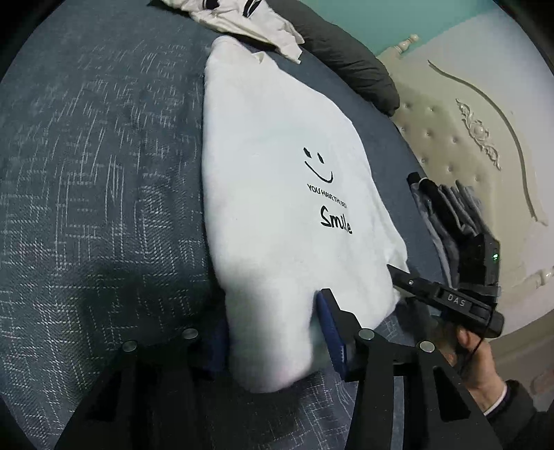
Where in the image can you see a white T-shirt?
(277, 194)

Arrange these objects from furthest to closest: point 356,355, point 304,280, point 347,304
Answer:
point 347,304 > point 304,280 > point 356,355

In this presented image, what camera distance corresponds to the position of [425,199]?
0.490 meters

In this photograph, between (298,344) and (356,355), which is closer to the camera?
(356,355)

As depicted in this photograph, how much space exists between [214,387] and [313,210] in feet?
0.400

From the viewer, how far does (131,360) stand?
0.171 ft

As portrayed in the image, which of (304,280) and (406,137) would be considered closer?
(304,280)

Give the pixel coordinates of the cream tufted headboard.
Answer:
(461, 145)

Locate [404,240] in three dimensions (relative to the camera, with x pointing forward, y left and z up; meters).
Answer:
(0.286, -0.192, -0.003)

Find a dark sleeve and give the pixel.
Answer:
(517, 413)

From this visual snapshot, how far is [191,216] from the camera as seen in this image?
0.105m

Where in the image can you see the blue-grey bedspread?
[96,179]

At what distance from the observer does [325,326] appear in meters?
0.093

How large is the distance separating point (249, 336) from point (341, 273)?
79 millimetres

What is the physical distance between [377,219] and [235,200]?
0.181m

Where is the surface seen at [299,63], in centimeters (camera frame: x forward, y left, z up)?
(35.3, -4.7, 38.3)

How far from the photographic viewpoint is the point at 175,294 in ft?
0.284

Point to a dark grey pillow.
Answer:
(350,58)

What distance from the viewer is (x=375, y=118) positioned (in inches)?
24.81

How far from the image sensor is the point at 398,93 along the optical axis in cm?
71.2

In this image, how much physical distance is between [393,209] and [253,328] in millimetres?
293

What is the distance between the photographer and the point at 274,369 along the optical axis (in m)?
0.085
